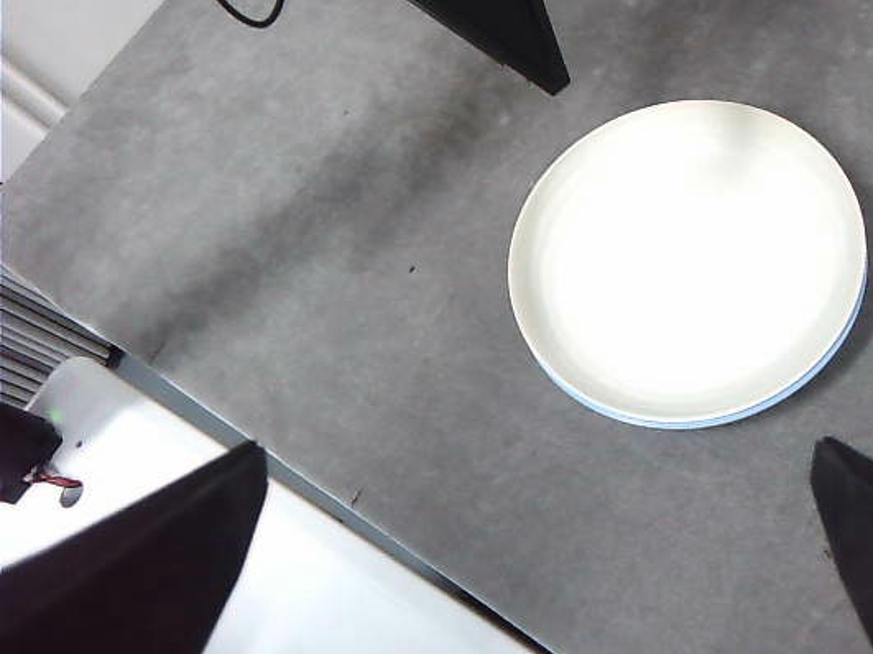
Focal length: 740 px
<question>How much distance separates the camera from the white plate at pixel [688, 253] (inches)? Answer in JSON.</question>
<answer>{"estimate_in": 17.7}</answer>
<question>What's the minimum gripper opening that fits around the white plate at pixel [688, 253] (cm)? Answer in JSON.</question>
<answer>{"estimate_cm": 20.6}</answer>
